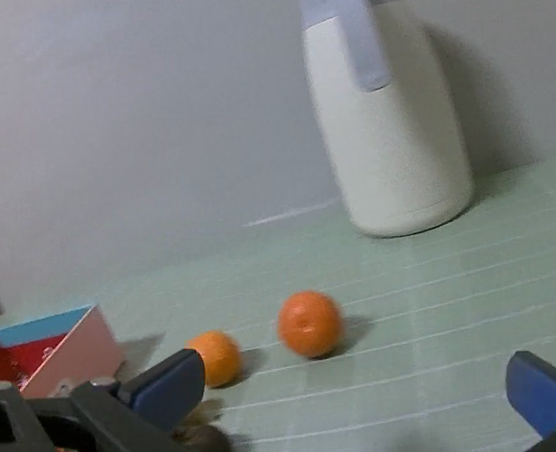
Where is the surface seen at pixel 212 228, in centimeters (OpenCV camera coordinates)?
(-8.6, 0.3, 62.4)

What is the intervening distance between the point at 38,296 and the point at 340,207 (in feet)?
1.813

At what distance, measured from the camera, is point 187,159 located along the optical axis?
601 mm

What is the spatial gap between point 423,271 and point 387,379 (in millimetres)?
125

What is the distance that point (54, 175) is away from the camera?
2.180ft

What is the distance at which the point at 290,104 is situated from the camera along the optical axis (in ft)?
1.787

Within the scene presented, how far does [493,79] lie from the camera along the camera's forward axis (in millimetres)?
474

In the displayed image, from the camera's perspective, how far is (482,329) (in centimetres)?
25.9

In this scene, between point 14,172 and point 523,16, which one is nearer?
point 523,16

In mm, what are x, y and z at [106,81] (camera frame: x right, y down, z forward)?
(-236, -192, 594)

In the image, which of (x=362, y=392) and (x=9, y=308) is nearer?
(x=362, y=392)

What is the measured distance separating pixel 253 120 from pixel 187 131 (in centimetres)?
8.9

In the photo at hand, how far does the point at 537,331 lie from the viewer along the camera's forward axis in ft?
0.771

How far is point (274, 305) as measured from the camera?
15.72 inches

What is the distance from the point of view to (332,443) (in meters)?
0.223

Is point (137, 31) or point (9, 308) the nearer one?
point (137, 31)

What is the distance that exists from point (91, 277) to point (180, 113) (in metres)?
0.304

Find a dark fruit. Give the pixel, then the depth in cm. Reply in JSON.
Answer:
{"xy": [209, 445], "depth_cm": 22.5}
